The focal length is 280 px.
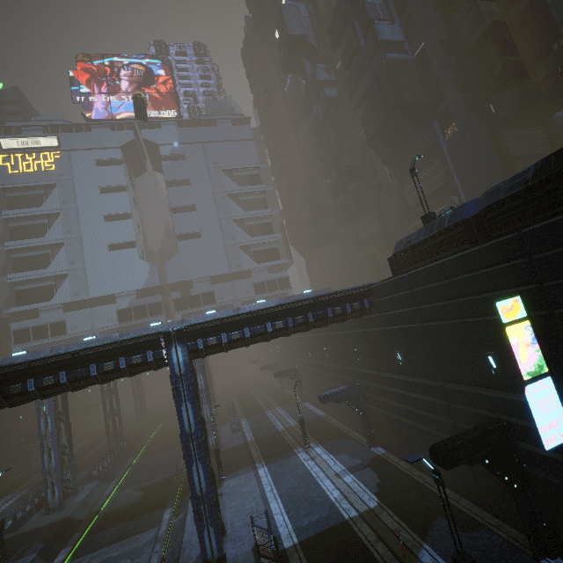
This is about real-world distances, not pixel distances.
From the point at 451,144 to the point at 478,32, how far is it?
1017 cm

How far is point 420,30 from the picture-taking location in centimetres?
2870

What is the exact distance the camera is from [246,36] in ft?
235

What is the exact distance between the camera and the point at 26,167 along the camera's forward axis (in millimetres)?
53281

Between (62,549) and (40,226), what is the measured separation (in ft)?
171

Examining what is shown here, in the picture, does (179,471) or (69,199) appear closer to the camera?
(179,471)

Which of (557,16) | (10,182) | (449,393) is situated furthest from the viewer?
(10,182)

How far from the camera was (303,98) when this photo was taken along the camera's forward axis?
1869 inches

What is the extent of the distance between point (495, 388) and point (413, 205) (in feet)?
87.7

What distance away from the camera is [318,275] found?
210ft

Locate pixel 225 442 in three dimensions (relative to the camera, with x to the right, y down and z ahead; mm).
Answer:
(-6229, 17902, 31391)

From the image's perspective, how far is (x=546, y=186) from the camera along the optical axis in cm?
920

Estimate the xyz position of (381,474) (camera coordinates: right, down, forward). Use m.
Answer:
(6.50, 12.57, 18.33)

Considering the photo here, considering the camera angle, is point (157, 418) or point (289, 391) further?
point (157, 418)

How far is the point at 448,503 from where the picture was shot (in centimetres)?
886

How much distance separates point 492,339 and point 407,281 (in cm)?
488

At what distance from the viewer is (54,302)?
1953 inches

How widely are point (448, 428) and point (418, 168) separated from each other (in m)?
27.5

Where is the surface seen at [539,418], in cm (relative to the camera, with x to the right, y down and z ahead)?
(815, 432, 889)

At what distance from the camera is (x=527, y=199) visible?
32.0ft

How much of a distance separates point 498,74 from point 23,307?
235 ft

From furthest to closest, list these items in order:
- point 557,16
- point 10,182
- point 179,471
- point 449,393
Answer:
point 10,182
point 179,471
point 557,16
point 449,393

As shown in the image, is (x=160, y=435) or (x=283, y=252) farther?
(x=283, y=252)
